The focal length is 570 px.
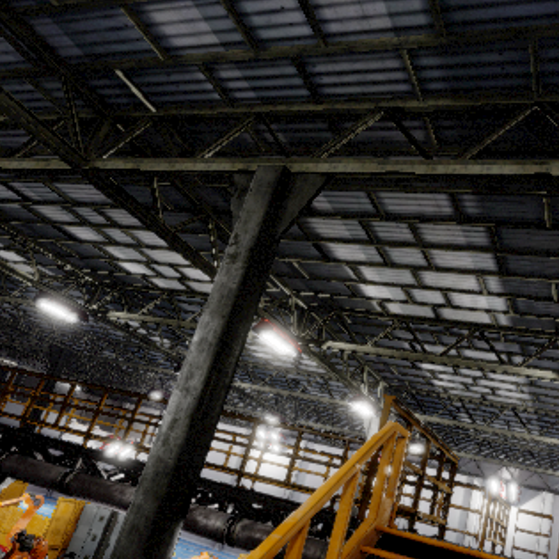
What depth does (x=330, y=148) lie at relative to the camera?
733cm

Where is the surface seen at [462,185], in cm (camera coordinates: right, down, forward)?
(283, -143, 836)

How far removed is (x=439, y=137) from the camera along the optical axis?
7563mm

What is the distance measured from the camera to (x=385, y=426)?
217 inches

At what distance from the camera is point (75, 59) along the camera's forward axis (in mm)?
8866

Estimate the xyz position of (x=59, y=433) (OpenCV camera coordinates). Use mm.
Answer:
(-11280, 8302, 32483)

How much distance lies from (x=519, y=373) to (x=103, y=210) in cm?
1019

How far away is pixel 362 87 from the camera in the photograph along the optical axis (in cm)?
723

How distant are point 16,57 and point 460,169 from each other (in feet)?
22.6

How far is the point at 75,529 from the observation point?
2293 cm

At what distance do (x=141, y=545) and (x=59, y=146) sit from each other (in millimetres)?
5848

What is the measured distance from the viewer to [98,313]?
753 inches

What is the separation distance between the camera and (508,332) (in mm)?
12657

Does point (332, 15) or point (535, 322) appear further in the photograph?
point (535, 322)

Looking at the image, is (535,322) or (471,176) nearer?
(471,176)

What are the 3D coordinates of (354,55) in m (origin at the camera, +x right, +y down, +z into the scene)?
(0.94, -2.65, 6.80)

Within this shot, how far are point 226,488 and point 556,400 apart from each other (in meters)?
11.6

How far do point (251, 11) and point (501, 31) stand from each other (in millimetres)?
2849

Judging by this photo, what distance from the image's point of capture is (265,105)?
8.21m

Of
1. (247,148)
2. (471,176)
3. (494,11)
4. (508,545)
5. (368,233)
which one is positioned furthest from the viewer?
(508,545)

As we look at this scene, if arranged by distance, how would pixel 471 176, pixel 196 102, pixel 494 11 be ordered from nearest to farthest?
pixel 494 11
pixel 471 176
pixel 196 102

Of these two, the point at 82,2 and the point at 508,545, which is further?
the point at 508,545

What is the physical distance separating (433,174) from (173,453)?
416cm
